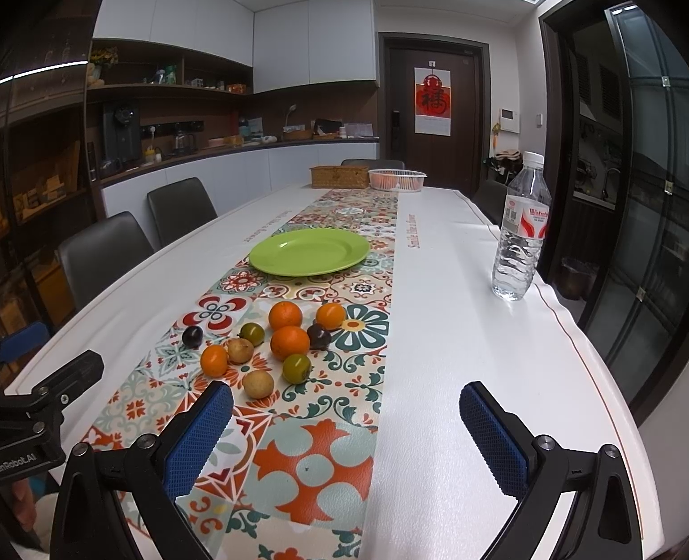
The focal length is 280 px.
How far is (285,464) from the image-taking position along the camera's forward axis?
0.170 metres

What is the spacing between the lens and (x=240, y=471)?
6.35 inches

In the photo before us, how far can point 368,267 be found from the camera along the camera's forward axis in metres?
0.460

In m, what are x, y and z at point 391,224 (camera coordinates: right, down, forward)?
(0.118, -0.141, 0.681)

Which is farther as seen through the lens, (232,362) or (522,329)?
(522,329)

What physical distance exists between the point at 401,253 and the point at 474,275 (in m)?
0.144

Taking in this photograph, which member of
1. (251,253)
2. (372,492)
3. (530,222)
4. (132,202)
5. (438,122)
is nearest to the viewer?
(372,492)

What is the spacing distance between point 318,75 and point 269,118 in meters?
0.672

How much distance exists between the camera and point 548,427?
175 millimetres

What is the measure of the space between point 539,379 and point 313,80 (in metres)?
2.268

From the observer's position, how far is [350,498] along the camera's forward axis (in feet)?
0.479

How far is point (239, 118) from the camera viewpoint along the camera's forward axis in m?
2.145

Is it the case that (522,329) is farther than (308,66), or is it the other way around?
(308,66)

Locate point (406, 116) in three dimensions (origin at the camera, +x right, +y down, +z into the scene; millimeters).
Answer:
(547, -1484, 2137)

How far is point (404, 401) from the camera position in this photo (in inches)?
8.81

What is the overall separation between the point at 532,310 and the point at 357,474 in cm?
33.7

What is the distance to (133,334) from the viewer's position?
12.08 inches

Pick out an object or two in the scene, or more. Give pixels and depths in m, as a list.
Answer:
- green plate (310, 252): 0.516 m
- patterned runner (325, 476): 0.163 m
